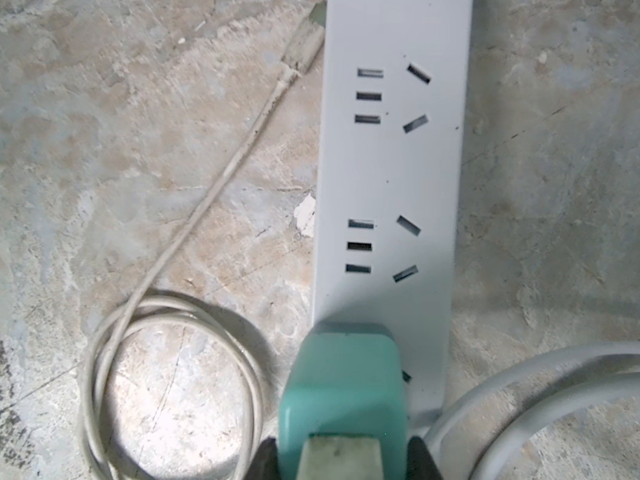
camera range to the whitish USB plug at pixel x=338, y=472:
6.9 centimeters.
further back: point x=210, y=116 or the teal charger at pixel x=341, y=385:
Point x=210, y=116.
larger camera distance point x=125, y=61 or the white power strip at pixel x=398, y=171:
Point x=125, y=61.
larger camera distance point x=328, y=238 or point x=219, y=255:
Point x=219, y=255.
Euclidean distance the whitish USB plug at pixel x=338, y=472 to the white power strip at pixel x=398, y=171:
7.8 centimeters.
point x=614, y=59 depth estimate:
14.2 centimeters.
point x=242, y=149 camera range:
15.1 centimeters.
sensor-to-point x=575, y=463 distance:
15.3 centimeters.
